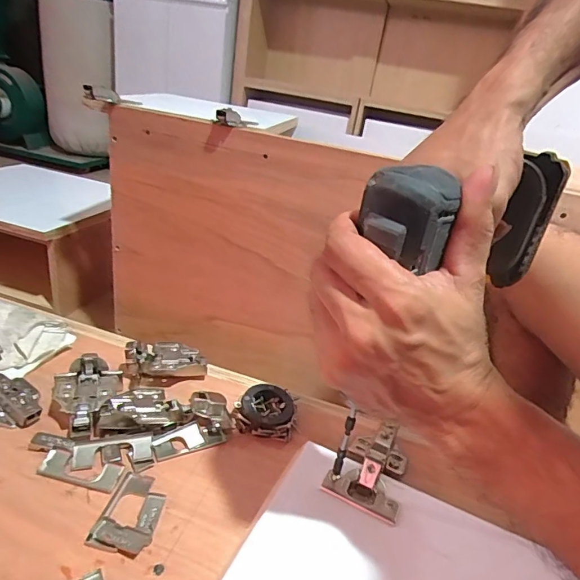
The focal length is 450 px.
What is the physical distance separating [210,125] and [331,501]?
57.8 cm

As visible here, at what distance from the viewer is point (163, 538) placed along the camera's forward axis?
323 mm

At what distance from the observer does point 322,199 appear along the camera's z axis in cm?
72.0

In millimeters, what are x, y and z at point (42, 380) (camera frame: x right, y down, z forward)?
(-247, 90, 449)

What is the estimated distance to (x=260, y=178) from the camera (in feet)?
2.379

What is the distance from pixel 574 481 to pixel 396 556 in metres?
0.161

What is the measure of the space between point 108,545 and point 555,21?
0.455m

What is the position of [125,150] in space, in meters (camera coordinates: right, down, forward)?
(-0.278, -0.236, 0.758)

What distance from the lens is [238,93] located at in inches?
94.46

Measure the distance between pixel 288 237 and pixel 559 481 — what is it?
588 millimetres

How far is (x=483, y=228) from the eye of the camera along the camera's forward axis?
0.785ft

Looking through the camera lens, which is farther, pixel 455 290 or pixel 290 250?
pixel 290 250

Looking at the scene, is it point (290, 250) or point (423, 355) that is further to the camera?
point (290, 250)

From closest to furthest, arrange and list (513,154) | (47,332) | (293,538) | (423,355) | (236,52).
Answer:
(423,355)
(513,154)
(293,538)
(47,332)
(236,52)

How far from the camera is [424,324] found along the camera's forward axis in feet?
0.737

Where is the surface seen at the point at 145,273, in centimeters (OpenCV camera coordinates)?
(-27.7, -3.2, 85.9)

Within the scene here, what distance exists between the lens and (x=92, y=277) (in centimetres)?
108.9

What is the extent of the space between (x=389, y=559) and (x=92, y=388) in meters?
0.290

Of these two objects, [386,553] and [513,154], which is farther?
[386,553]

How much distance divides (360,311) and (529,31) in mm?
217

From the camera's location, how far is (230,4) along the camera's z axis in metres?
1.953

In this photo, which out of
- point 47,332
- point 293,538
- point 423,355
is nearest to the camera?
point 423,355

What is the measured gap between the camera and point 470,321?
239 millimetres
